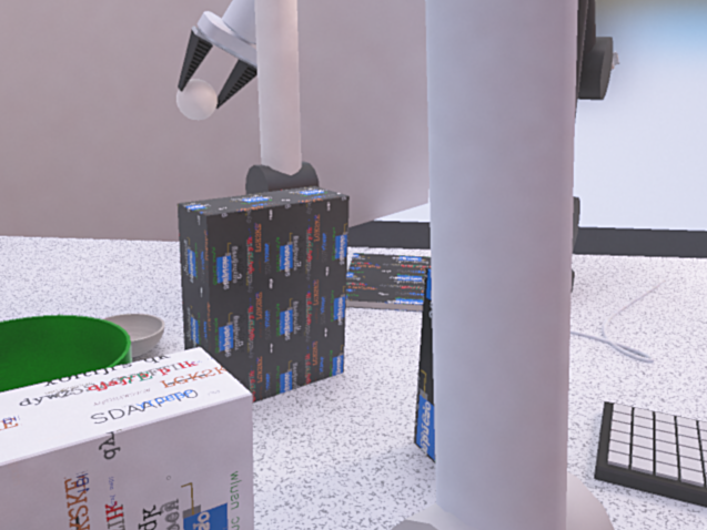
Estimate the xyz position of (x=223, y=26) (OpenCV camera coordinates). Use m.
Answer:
(-0.201, -0.369, 1.024)

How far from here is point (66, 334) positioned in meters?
0.652

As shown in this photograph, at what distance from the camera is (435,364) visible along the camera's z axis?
0.816ft

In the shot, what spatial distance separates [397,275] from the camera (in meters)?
1.068

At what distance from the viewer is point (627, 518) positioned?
0.536 m

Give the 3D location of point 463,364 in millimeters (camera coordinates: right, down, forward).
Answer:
(38, 34, 231)

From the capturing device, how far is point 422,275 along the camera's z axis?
1072 mm

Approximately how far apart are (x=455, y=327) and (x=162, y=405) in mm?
135

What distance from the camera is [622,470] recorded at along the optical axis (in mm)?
574

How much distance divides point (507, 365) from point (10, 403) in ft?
0.682

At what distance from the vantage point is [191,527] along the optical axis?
11.73 inches

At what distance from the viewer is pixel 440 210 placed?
0.749 ft

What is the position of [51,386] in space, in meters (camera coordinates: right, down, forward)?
(-0.136, 0.055, 0.297)

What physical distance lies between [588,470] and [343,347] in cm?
28.1

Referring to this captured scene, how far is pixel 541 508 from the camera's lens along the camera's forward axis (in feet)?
0.781

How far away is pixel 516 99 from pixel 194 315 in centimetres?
50.1

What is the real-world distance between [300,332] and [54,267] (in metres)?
0.585
